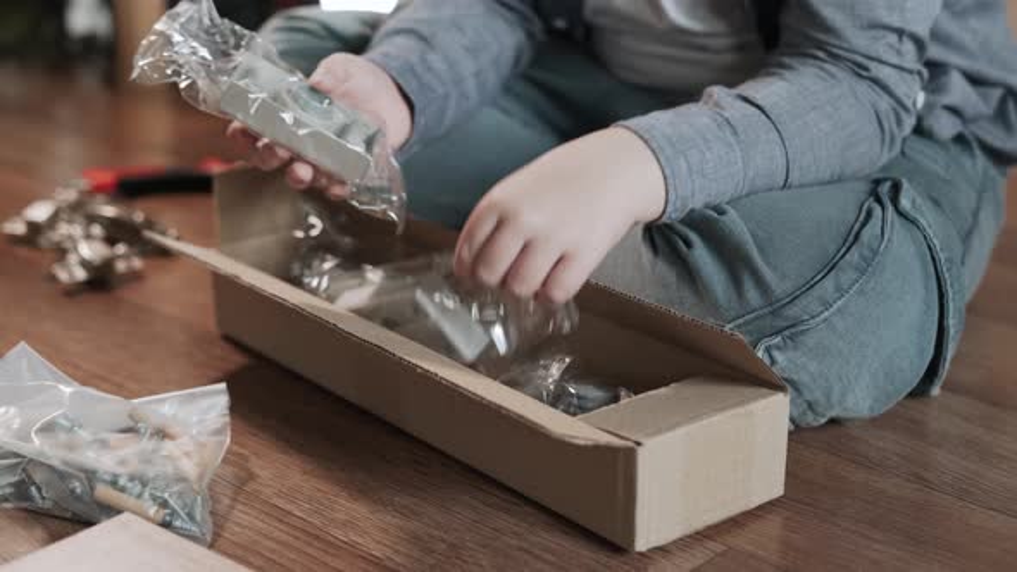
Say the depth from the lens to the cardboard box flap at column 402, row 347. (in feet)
Estimated at 3.9 feet.
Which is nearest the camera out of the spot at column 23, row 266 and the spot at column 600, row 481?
The spot at column 600, row 481 is nearer.
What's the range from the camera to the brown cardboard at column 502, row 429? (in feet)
Looks like 3.8 feet.
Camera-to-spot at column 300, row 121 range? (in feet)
Depth: 4.2 feet.
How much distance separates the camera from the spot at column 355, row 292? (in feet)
Close to 4.4 feet.
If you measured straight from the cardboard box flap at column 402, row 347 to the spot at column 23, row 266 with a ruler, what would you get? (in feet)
They're about 1.7 feet apart.
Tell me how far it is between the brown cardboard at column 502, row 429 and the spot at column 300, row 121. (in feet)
Around 0.8 feet, point to point.
